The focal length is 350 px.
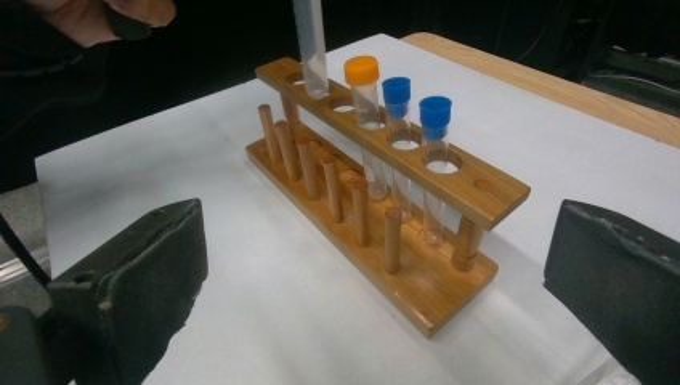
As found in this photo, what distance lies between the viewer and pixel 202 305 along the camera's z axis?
240 millimetres

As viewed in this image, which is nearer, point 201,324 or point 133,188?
point 201,324

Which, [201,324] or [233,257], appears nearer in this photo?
[201,324]

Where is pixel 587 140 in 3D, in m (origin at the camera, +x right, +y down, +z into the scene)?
(0.243, -0.051, 0.339)

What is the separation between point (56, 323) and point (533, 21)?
5.249 ft

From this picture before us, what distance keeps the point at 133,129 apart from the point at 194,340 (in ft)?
0.982

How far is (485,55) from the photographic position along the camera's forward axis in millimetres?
535

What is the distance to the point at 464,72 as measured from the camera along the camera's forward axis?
1.492 feet

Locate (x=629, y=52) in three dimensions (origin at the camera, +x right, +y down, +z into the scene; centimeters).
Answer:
(146.3, -70.6, 174.7)

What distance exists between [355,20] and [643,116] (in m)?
1.076

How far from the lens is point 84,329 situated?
5.5 cm

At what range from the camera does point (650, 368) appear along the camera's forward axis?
61 millimetres

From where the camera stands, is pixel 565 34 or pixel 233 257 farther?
pixel 565 34

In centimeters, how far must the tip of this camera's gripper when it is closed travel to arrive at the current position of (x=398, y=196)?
14.6

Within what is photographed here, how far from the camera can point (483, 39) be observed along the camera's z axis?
1411 millimetres

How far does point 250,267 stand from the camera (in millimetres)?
260

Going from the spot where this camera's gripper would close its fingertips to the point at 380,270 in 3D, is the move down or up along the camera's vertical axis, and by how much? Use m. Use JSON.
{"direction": "down", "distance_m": 0.046}

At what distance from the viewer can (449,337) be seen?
0.212 meters

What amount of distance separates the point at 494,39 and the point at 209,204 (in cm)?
144.8

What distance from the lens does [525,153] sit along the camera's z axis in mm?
331

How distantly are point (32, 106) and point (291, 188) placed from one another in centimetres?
19.9

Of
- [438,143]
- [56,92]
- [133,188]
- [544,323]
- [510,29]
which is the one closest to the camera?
[438,143]

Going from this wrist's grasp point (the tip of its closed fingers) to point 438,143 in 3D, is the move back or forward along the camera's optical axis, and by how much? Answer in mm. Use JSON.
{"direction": "forward", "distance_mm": 77}

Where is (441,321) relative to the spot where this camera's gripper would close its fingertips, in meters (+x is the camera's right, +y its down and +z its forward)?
(0.052, 0.070, 0.094)

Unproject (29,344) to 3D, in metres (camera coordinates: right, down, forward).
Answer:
(-0.043, 0.021, 0.048)

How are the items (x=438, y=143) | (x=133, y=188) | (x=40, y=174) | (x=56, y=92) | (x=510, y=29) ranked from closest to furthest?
(x=438, y=143) < (x=56, y=92) < (x=133, y=188) < (x=40, y=174) < (x=510, y=29)

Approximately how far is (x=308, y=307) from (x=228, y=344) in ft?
0.179
